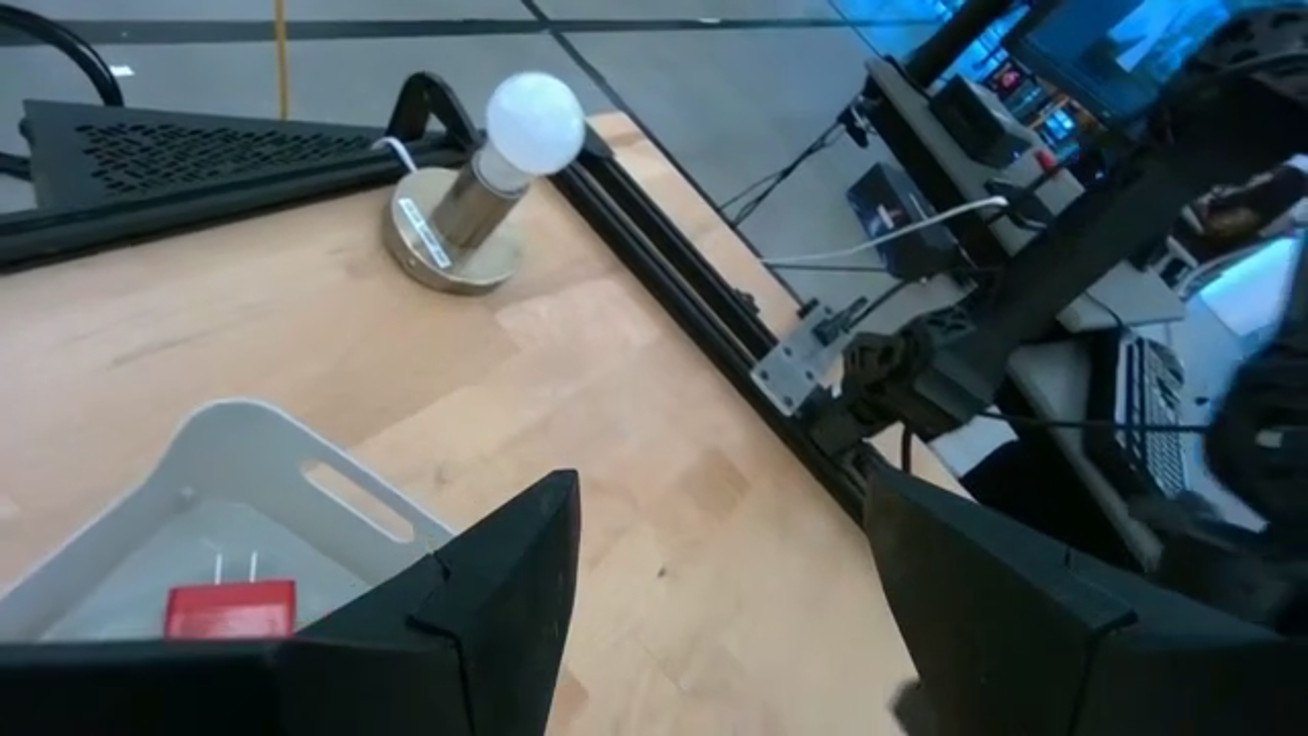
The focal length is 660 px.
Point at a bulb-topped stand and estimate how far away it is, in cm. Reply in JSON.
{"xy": [452, 238], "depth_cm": 45.4}
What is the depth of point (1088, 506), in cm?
73.9
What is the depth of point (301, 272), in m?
0.41
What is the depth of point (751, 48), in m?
3.67
